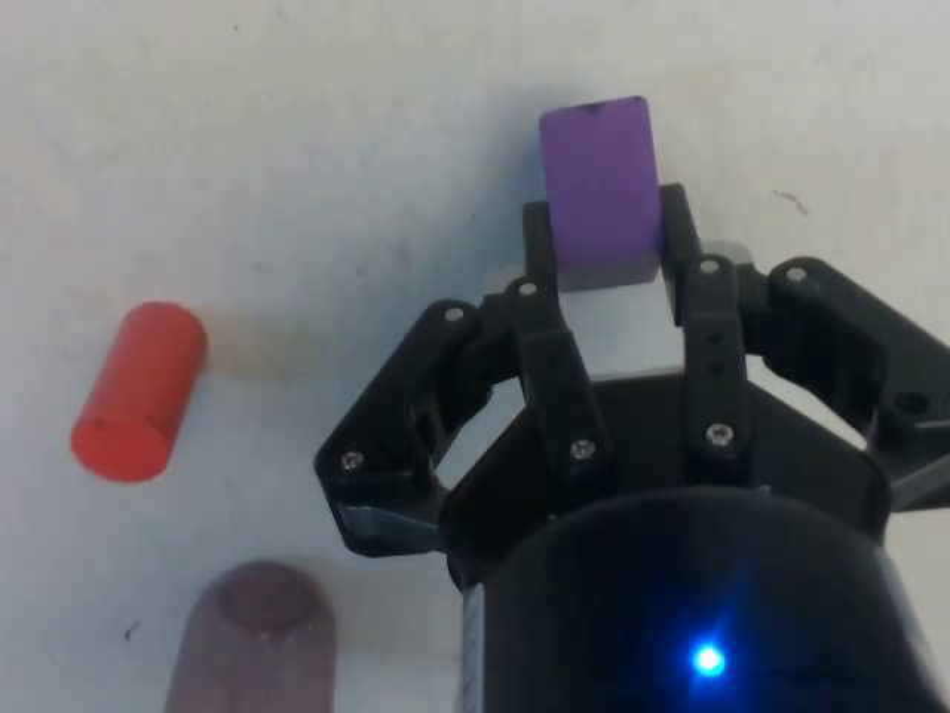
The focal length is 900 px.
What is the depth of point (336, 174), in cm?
29.9
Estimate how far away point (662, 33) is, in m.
0.28
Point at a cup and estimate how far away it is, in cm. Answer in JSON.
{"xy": [250, 643], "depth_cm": 38.2}
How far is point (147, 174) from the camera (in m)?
0.29
